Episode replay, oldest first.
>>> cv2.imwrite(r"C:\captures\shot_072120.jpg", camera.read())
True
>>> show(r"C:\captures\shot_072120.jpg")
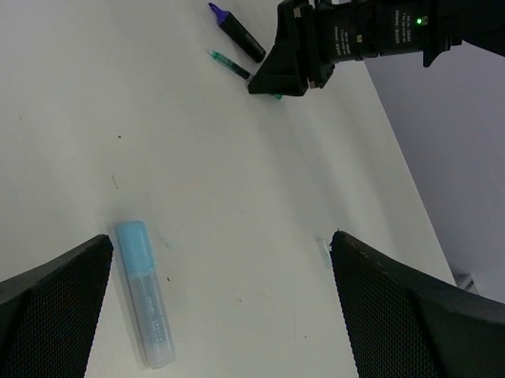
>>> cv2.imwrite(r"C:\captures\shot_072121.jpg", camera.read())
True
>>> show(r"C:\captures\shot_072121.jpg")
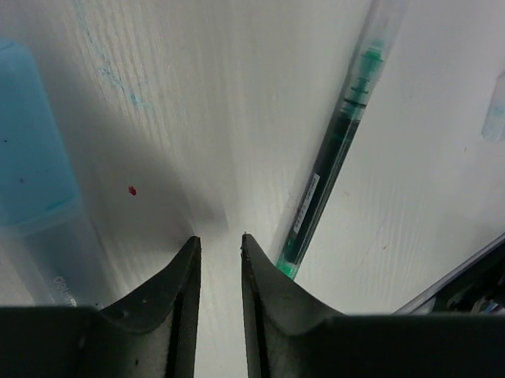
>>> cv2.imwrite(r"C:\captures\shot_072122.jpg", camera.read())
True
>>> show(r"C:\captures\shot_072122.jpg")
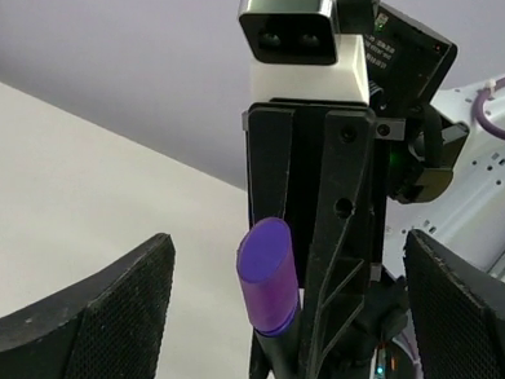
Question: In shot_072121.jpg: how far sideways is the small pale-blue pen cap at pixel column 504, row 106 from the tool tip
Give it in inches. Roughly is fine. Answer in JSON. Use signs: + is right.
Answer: {"right_in": 7}

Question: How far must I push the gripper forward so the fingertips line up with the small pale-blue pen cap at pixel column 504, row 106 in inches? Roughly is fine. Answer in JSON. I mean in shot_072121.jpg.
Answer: {"estimate_in": 4}

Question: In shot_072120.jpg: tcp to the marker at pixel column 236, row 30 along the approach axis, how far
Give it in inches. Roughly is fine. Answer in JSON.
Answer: {"estimate_in": 15}

